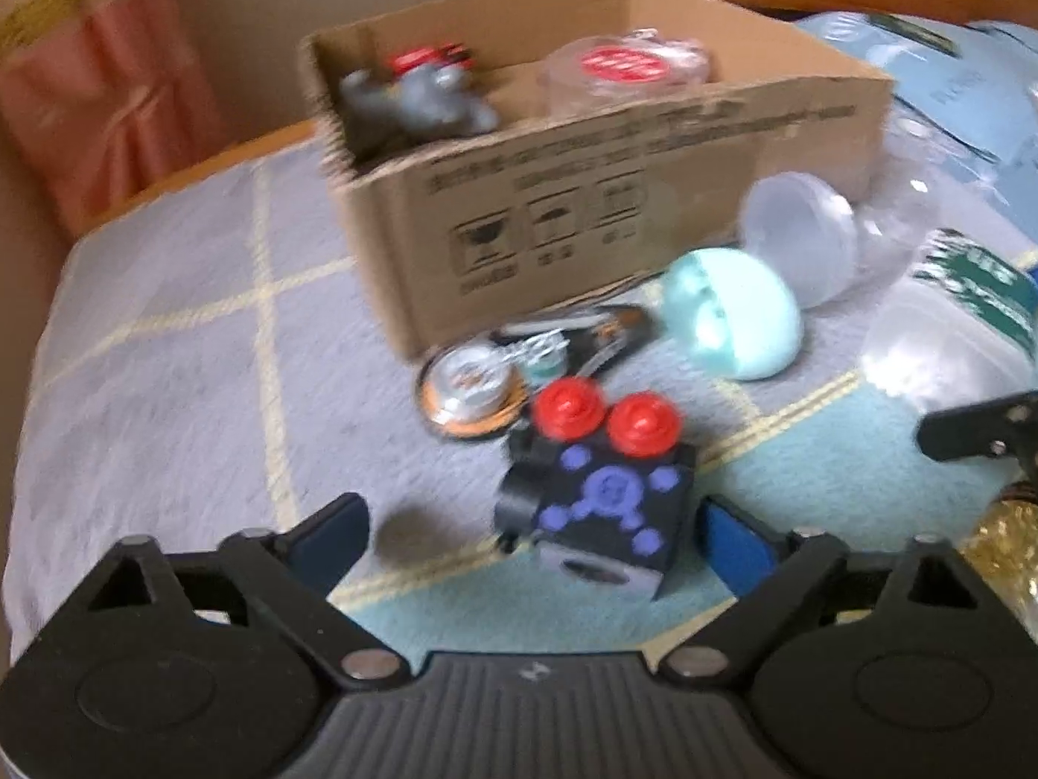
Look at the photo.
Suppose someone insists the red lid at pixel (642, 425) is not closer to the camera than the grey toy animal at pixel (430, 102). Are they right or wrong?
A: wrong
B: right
A: wrong
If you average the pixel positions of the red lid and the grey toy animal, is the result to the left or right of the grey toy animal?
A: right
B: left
A: right
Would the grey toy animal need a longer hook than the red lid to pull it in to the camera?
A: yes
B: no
A: yes
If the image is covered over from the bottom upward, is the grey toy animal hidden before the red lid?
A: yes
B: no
B: no
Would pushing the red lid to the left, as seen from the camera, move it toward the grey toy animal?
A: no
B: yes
B: yes
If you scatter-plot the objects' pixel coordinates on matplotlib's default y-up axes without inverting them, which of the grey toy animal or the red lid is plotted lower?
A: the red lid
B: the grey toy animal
B: the grey toy animal
